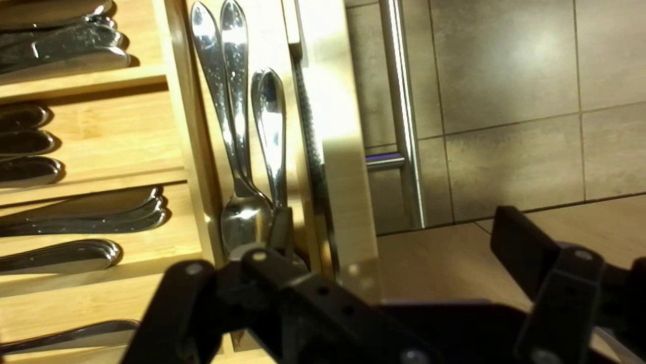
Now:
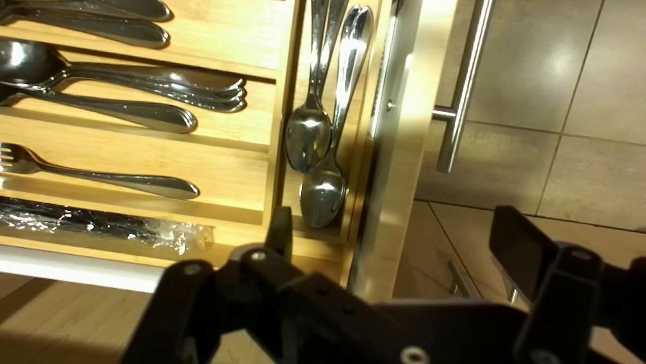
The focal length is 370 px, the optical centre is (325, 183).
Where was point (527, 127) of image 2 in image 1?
[543, 117]
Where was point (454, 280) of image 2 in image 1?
hidden
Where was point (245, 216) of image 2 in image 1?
hidden
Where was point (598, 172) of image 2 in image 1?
[631, 138]
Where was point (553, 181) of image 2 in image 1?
[590, 161]
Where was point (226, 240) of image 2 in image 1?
hidden
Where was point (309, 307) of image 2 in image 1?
on the gripper
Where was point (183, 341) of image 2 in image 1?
on the gripper
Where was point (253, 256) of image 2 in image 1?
on the gripper
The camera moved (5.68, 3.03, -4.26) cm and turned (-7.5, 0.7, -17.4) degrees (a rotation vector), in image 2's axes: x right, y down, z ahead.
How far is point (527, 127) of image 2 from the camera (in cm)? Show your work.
Match in image 1: (543, 117)
Lens distortion: small
Without the rotation = (543, 117) rotated by (7.5, -0.7, 17.4) degrees = (559, 137)
Shift in x = 559 − 527 = 32 px
Pixels from centre = 559 − 325 = 234 px
Depth = (focal length × move right − pixels from centre × move ahead) ÷ shift = (370 × 5.68 − 234 × (-4.26)) ÷ 32 = (2101.6 − (-996.84)) ÷ 32 = 3098.44 ÷ 32 = 96.8 cm
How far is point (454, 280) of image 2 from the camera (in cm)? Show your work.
Match in image 1: hidden, so can't triangulate
Estimated depth ≈ 57.4 cm
